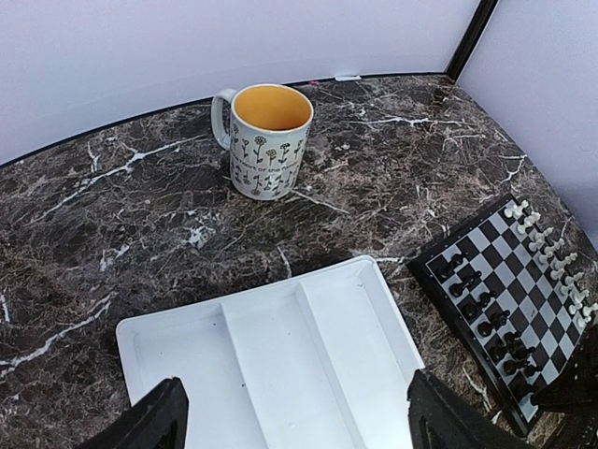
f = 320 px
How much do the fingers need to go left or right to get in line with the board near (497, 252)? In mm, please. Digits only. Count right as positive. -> 294
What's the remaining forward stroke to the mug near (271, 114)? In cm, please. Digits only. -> 33.0
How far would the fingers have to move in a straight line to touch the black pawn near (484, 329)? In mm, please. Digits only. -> 334
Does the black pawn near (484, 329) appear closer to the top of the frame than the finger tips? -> Yep.
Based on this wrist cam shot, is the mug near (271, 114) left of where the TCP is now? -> Yep.
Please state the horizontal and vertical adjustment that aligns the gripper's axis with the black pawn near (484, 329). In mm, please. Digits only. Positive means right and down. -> [229, 159]
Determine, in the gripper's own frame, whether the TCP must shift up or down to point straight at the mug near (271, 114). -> up
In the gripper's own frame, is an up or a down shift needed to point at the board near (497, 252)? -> down
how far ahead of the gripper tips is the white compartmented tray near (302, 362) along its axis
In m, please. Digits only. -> 0.158
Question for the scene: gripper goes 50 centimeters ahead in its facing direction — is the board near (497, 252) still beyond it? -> Nope.
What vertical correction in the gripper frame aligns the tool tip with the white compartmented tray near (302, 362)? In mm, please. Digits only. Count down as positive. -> 160
